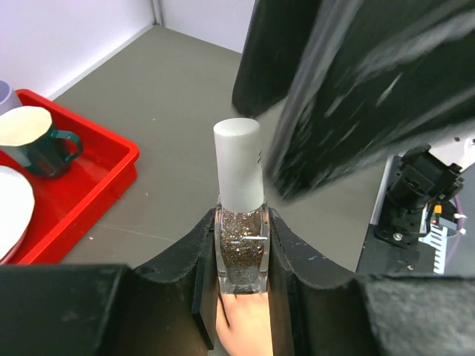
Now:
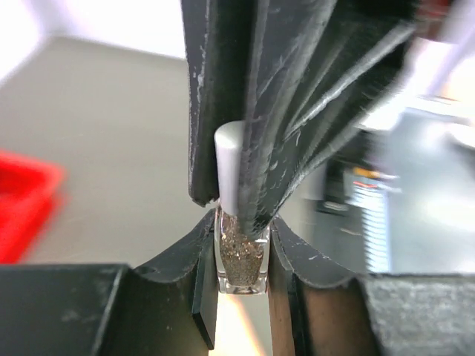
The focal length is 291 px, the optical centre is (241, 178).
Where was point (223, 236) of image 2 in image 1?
moved
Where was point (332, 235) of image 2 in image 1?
[385, 262]
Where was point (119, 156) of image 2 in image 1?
[188, 143]
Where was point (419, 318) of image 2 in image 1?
on the gripper
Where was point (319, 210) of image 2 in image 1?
[375, 233]
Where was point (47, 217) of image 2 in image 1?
[119, 188]
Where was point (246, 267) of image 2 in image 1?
moved
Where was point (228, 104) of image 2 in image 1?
moved
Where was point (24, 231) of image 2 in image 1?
[100, 197]
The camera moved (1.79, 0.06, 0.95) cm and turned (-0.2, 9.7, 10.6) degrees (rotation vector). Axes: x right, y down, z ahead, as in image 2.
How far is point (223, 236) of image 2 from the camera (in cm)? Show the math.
Match in image 1: it moved, so can't triangulate
Depth ~ 10.5 cm
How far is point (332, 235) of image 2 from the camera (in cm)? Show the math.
Match in image 1: (385, 262)
Lens distortion: small
Corrected for the turn = (385, 262) rotated by (0.2, -9.7, -10.6) degrees = (340, 234)
Disparity in x = 340 - 332 = 8 px, too small to triangulate
Depth ~ 49.4 cm
